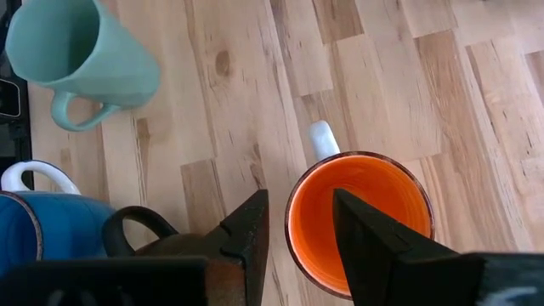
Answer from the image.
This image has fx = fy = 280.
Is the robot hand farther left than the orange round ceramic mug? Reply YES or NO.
YES
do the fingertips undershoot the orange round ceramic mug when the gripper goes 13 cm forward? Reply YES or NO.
NO
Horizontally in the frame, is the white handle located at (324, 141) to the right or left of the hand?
right
